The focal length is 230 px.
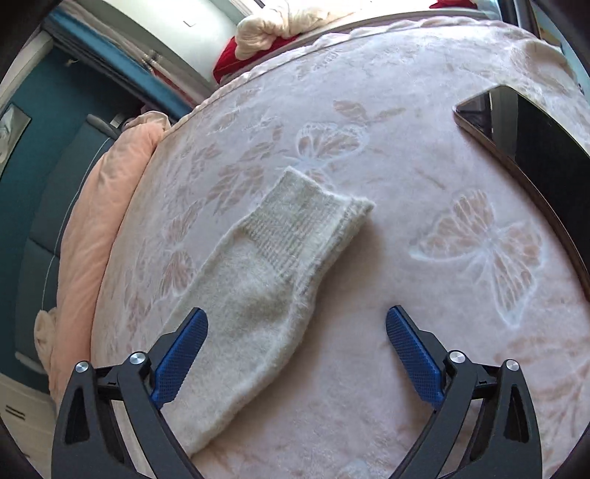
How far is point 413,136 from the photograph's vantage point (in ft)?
0.46

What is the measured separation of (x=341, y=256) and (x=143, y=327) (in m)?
0.30

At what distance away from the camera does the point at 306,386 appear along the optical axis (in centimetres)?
11.5

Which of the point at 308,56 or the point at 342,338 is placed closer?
the point at 342,338

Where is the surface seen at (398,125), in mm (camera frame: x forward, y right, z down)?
(152, 83, -99)

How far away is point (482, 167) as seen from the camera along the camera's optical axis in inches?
4.02

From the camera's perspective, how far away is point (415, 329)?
0.08 metres

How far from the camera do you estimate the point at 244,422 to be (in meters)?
0.12

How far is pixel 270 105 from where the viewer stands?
0.29 metres

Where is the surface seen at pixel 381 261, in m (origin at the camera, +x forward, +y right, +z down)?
(0.123, 0.048, 0.008)

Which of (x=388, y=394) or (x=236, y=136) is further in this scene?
(x=236, y=136)

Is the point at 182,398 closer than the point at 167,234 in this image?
Yes

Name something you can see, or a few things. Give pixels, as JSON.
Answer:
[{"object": "dark phone", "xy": [534, 147]}]

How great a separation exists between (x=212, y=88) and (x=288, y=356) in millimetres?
1704

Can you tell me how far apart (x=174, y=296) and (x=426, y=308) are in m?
0.25

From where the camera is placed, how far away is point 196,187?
31.9cm

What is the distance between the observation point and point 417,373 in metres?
0.07

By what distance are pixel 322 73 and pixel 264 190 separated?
0.22 metres
